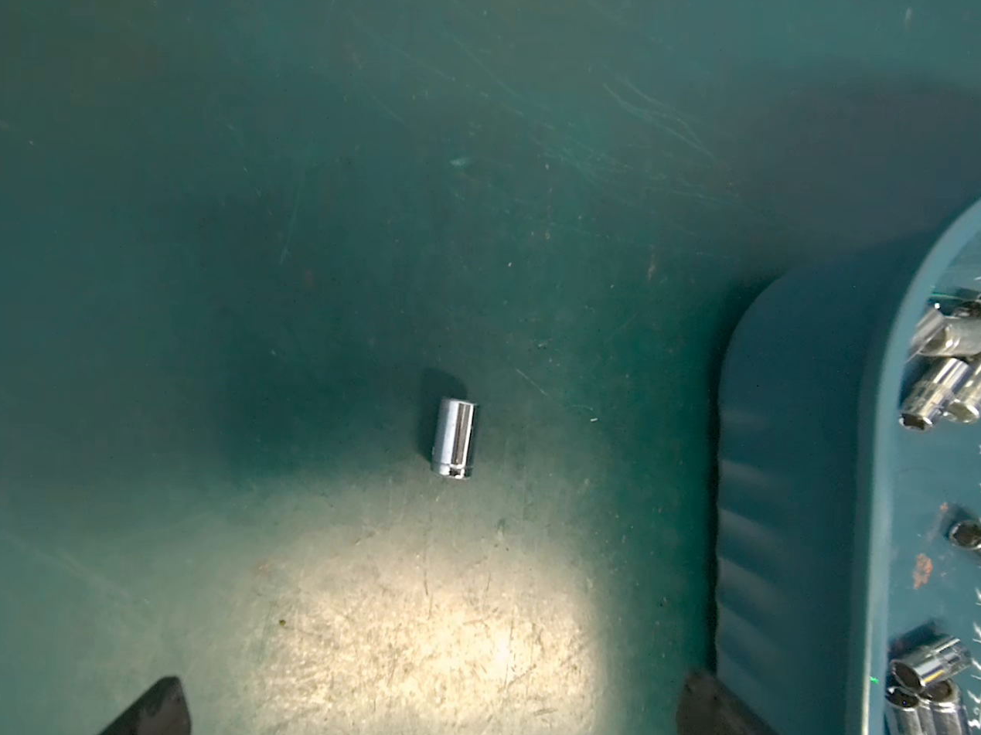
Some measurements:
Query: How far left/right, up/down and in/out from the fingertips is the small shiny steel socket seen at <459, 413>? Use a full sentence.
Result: For the tool tip to get to the small shiny steel socket seen at <459, 413>, move it 0.007m right, 0.010m up and 0.063m forward.
